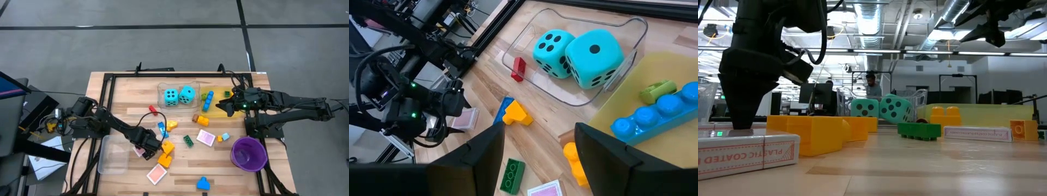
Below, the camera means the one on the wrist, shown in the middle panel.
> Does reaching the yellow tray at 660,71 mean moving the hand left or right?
right
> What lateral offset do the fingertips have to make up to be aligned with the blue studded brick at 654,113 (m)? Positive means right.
0.166
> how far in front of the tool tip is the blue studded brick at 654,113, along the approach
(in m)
0.120
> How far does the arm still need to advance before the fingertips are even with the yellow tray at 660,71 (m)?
0.188
